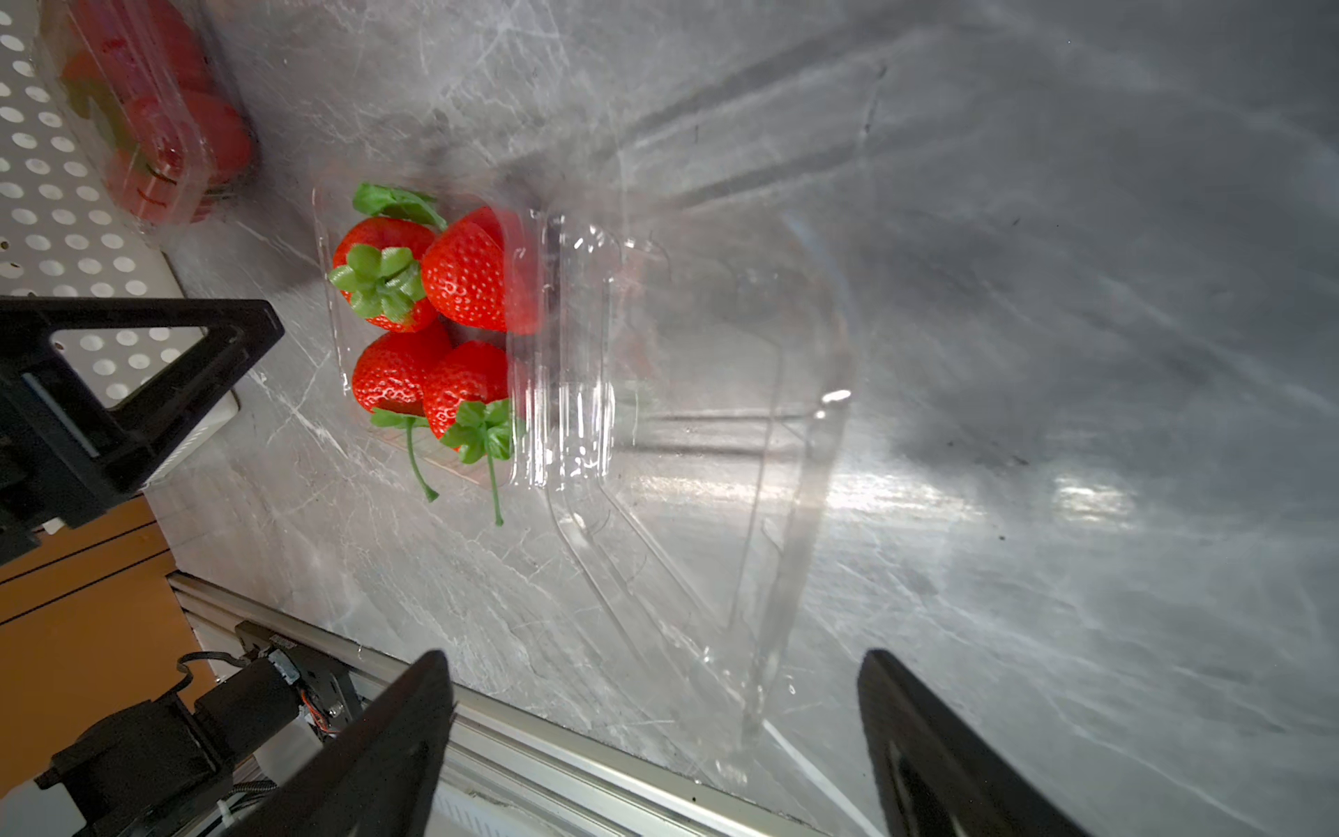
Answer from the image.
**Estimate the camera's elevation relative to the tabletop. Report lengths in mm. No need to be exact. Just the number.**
138

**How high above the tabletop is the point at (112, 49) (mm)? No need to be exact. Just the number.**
39

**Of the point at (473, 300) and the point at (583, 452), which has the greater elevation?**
point at (473, 300)

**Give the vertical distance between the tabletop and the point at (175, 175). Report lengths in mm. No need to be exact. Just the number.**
35

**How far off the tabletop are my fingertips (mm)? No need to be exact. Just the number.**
75

